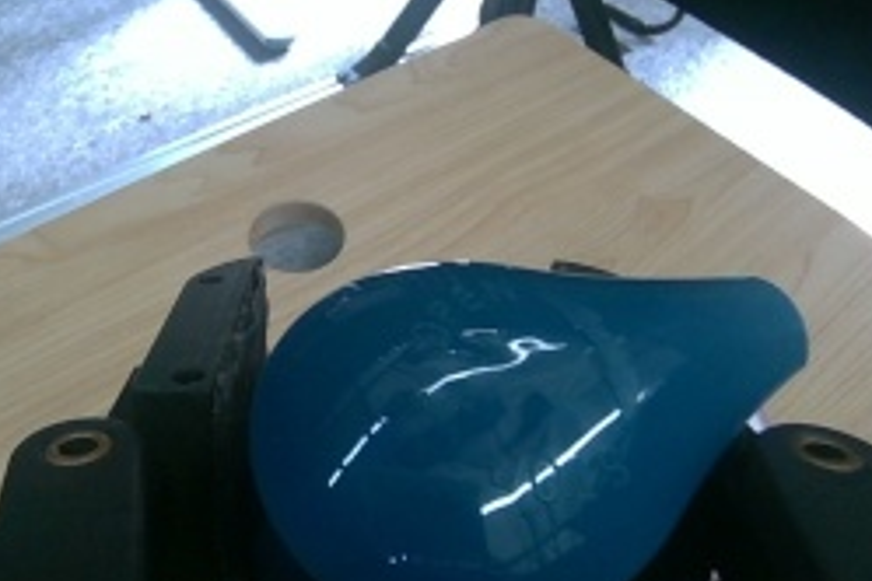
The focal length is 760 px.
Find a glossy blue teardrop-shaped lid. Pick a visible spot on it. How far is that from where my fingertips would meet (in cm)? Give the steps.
Where the fingertips would meet: pixel (401, 348), depth ≈ 11.4 cm
Glossy blue teardrop-shaped lid: pixel (502, 411), depth ≈ 7.4 cm
Ahead = object depth − fingertip depth = 7.4 − 11.4 = -4.0 cm
Right of the fingertips ≈ 0.6 cm
Down from the fingertips ≈ 0.3 cm
Distance = √(ahead² + right² + down²) = √((-4.0)² + 0.6² + 0.3²) = 4.1 cm
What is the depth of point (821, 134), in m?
1.365
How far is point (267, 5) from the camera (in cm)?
160.8
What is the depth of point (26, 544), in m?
0.060
